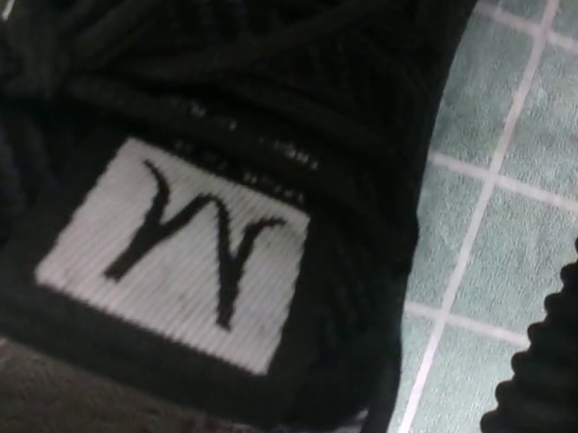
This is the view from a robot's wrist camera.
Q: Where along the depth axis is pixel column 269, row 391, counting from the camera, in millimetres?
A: It's about 83 mm away.
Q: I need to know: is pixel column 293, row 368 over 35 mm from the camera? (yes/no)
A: yes
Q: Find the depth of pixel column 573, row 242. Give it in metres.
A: 0.220 m.
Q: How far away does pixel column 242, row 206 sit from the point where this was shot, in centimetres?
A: It's about 9.6 cm away.
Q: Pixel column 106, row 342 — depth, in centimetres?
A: Roughly 8.0 cm from the viewpoint.
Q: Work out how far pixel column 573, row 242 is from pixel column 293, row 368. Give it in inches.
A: They're about 6.2 in apart.
